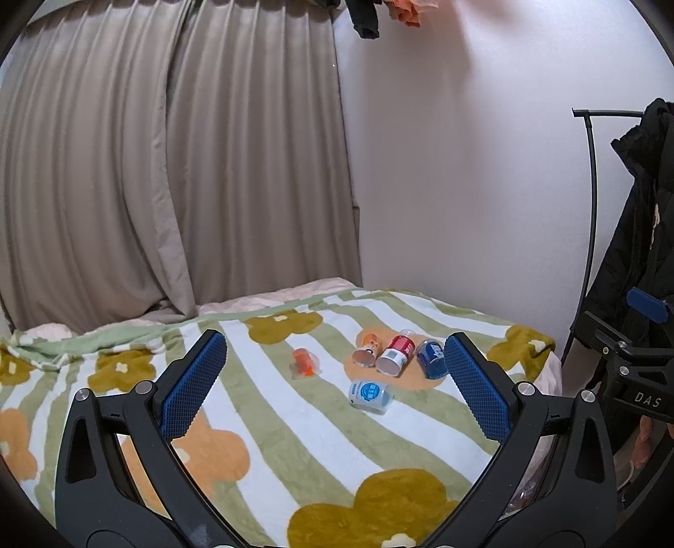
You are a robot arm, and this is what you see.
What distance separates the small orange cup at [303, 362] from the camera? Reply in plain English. I'd say 55.3 centimeters.
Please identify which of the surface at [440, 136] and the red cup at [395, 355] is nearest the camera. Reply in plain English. Pretty sure it's the red cup at [395, 355].
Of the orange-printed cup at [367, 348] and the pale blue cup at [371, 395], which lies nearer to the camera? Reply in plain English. The pale blue cup, by the look of it.
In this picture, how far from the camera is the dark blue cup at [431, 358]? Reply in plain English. 48.0 centimeters.
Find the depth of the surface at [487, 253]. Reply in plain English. 79.3 centimeters or so.
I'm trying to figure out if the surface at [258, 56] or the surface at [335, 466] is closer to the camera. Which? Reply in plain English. The surface at [335, 466] is nearer.
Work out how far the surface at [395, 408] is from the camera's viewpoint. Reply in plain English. The camera is 41.3 centimeters from the surface at [395, 408].
